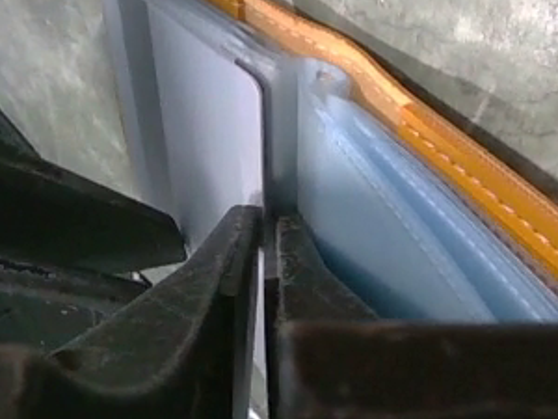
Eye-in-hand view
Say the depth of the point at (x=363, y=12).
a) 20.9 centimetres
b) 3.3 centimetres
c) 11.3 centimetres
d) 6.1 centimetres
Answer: c
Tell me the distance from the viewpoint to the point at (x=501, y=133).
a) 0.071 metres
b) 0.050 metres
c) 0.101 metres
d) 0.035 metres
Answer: c
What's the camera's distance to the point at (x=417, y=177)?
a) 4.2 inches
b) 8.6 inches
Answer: a
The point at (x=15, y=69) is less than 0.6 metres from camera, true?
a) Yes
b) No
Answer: a
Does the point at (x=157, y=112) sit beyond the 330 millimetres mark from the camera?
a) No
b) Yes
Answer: a
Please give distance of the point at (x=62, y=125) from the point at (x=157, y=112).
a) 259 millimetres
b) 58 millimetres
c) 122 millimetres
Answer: c
